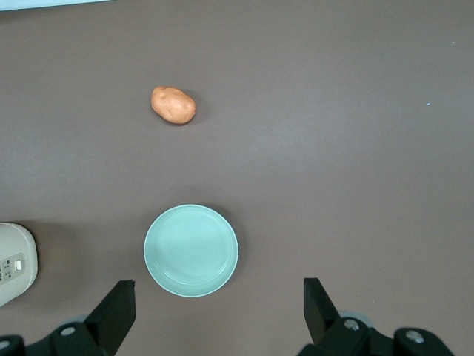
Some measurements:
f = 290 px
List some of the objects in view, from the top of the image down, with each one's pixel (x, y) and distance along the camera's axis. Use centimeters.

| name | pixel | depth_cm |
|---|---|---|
| brown potato | [172, 104] | 56.0 |
| turquoise plate | [190, 251] | 61.8 |
| white power strip | [18, 263] | 55.4 |

